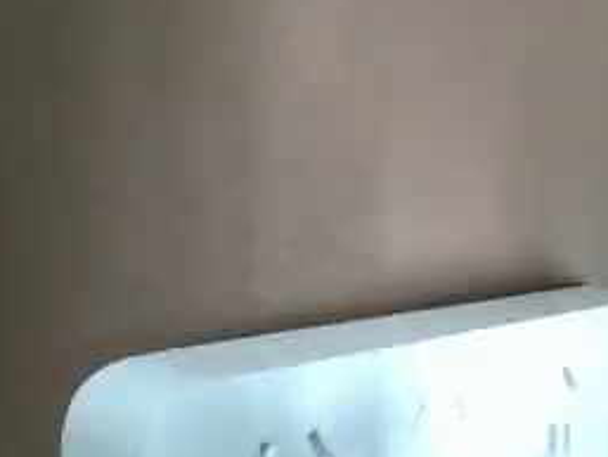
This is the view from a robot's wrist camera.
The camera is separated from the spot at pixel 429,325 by 0.203 m.
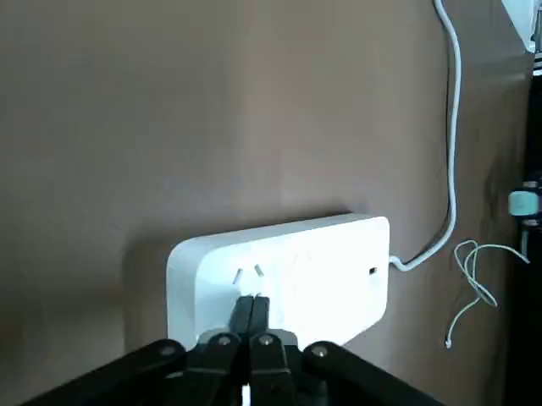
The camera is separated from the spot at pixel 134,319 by 0.151 m.
